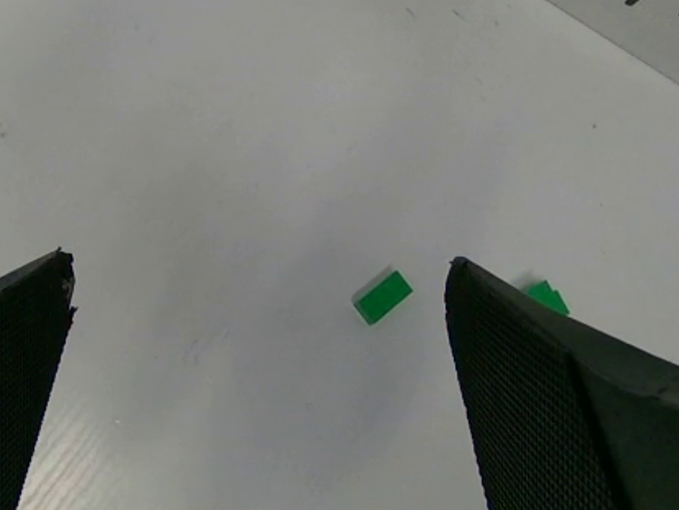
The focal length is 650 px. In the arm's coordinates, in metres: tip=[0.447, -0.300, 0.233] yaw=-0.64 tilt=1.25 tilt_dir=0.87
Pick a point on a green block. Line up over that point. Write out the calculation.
Green block: at (388, 288)
Where the gripper would land: (206, 362)
Gap right in the image: about 0.103 m
Gap up in the image: about 0.044 m
Image right, in the arm's axes = (cos(yaw), sin(yaw)) = (cos(-0.64), sin(-0.64)) = (0.802, -0.597)
Image up, in the arm's axes = (-sin(yaw), cos(yaw)) = (0.597, 0.802)
Move = gap right * image right + gap up * image up = 0.103 * (0.802, -0.597) + 0.044 * (0.597, 0.802) = (0.109, -0.026) m
Target = tip + move = (0.447, -0.300) + (0.109, -0.026) = (0.556, -0.326) m
Length of the move = sqrt(0.109^2 + (-0.026)^2) = 0.112 m
Lined up to begin with (within 0.02 m)? 0.112 >= 0.02, so no
